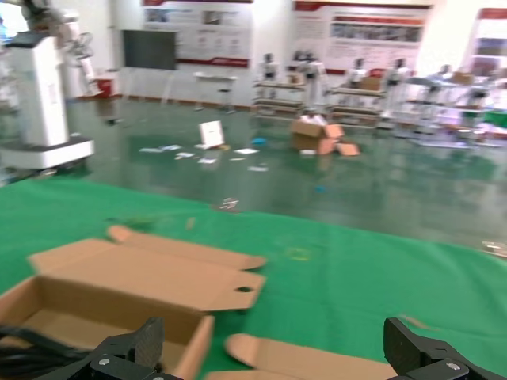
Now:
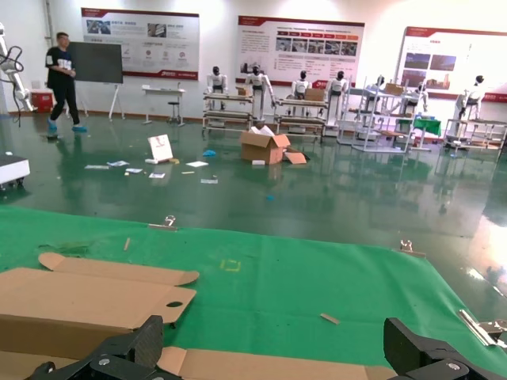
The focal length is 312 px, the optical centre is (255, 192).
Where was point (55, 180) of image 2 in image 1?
[114, 161]
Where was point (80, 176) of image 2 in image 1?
[136, 158]
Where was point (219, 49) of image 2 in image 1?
[273, 36]
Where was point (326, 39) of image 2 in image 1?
[386, 25]
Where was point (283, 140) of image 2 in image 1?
[335, 130]
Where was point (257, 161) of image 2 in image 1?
[306, 150]
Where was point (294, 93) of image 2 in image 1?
[348, 81]
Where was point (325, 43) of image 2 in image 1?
[384, 29]
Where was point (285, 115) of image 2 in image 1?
[337, 104]
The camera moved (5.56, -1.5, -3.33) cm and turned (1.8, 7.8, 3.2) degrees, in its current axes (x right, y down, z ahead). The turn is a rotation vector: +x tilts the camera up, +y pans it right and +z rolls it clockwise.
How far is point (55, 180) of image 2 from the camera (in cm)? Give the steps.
Match in image 1: (114, 161)
Lens distortion: small
With the camera's turn undone = (114, 161) rotated by (-1.8, -7.8, -3.2) degrees = (58, 179)
Disparity in x = 58 − 55 = 3 px, too small to triangulate
Depth by eye ≈ 331.1 cm
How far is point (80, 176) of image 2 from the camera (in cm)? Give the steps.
Match in image 1: (136, 158)
Lens distortion: small
With the camera's turn undone = (136, 158) rotated by (-1.8, -7.8, -3.2) degrees = (83, 174)
Disparity in x = 83 − 80 = 3 px, too small to triangulate
Depth by eye ≈ 347.4 cm
